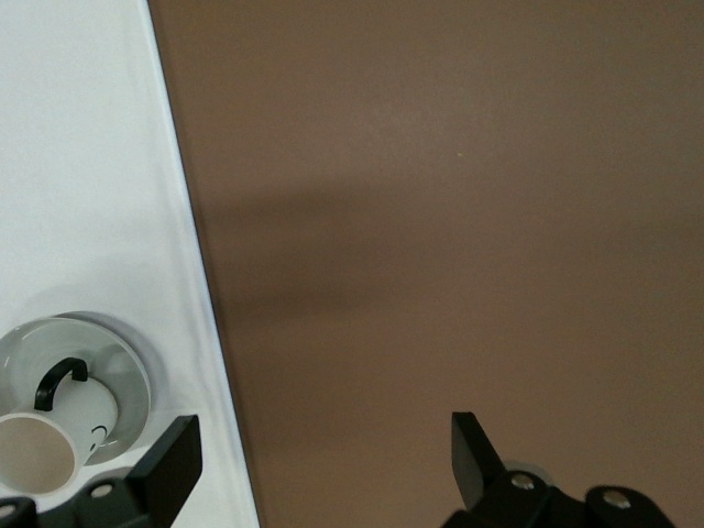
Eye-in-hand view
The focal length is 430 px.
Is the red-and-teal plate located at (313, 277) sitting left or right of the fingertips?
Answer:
I can't answer that: there isn't a red-and-teal plate in the photo.
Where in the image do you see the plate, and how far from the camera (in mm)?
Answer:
(128, 380), 485mm
